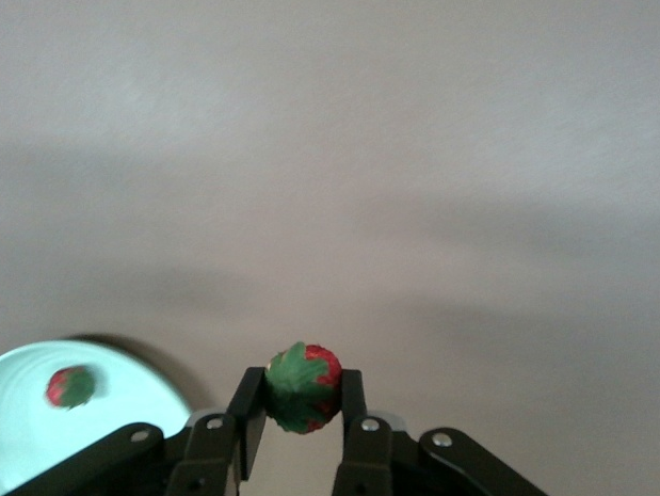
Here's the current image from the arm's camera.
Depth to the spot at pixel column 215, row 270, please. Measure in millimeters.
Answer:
Estimated at 305mm.
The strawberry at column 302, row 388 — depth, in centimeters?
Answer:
14.6cm.
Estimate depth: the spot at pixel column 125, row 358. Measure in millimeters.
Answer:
About 300mm from the camera.
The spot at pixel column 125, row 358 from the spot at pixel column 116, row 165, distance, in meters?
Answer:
Somewhere around 0.140m.
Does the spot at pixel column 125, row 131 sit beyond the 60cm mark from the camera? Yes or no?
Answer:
No.
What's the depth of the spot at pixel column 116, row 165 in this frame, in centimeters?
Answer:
I'd estimate 29.3cm.
